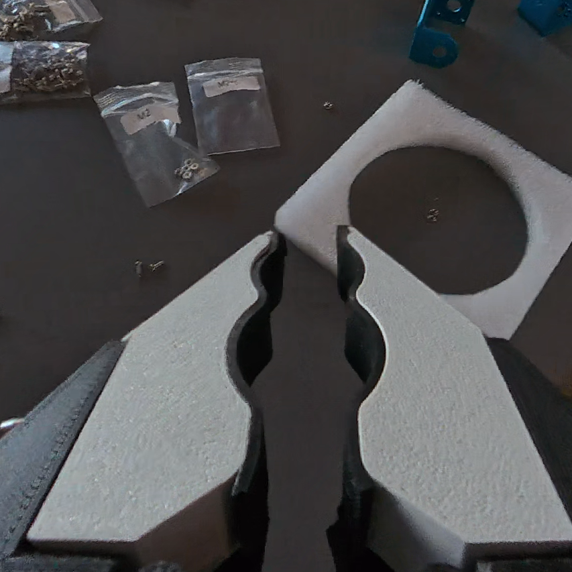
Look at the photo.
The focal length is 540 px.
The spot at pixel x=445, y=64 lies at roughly 12in from the camera.
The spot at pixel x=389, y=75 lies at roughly 12in from the camera.
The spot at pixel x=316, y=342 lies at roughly 9in from the camera.
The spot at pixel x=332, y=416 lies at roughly 9in from the camera.
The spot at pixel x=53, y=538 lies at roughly 3in from the camera.
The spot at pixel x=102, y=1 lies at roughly 13in from the camera.
